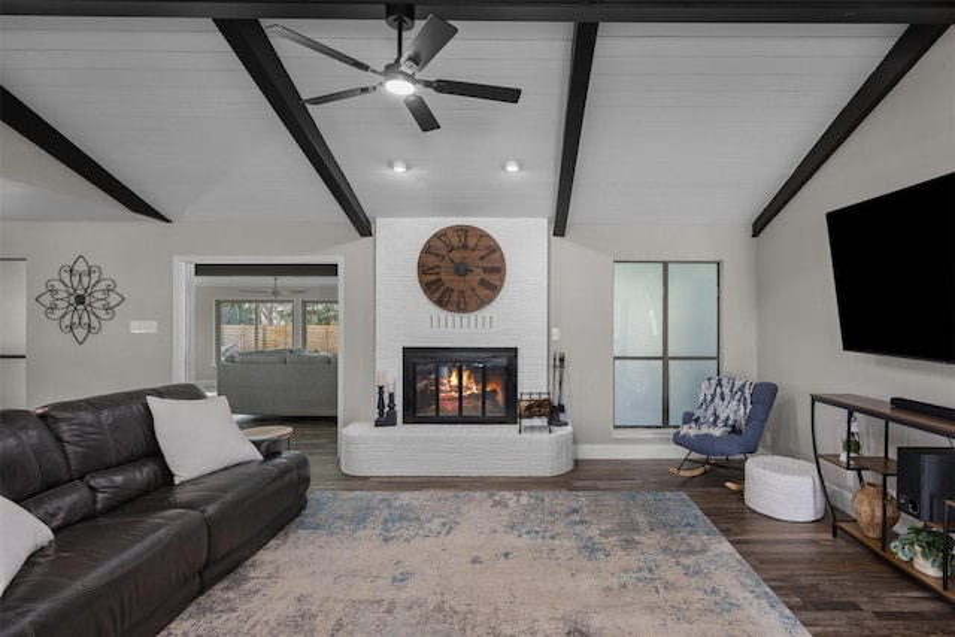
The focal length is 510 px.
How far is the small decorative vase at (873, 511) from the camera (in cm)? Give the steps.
Edges: (856, 491), (893, 527)
Real size: about 29.5 cm
Size in the image = sqrt((893 - 856)^2 + (527 - 491)^2) = 52 px
Depth = focal length * real size / size in the image = 510 * 29.5 / 52 = 289.3 cm
